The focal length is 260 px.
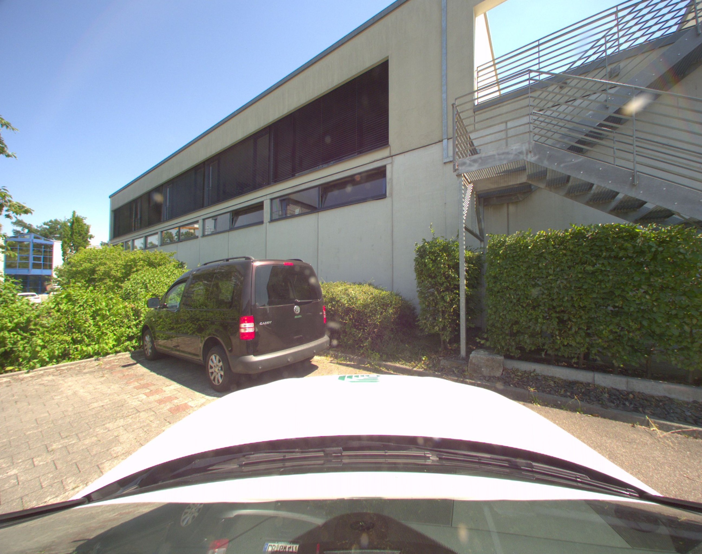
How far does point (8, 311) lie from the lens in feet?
14.7

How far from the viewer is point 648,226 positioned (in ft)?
10.8

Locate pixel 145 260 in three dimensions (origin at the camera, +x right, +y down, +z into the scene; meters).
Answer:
(-9.34, -0.68, 11.69)

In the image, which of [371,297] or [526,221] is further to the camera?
[526,221]

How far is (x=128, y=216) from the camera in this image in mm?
21580

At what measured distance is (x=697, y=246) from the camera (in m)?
3.35

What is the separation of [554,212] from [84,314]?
32.5ft

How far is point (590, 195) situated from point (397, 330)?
379 cm

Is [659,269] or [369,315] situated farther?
[369,315]

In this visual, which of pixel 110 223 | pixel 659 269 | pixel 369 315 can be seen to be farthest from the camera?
pixel 110 223

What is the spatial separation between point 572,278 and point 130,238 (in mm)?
26727

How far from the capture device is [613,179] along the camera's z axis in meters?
3.28

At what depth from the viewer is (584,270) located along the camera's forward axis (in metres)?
3.34

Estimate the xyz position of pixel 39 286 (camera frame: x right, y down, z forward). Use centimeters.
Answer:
(-4378, 151, 3634)

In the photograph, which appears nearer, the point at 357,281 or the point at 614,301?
the point at 614,301

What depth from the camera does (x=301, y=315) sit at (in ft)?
13.3

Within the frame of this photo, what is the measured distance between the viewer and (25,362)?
4.62 meters

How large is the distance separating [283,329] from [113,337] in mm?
4539

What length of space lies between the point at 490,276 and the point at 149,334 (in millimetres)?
6258

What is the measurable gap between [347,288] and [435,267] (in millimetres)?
2468

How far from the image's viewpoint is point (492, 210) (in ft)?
19.9

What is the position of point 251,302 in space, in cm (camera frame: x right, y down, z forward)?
(-137, 35, 345)

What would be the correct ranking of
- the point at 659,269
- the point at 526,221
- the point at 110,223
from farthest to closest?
1. the point at 110,223
2. the point at 526,221
3. the point at 659,269
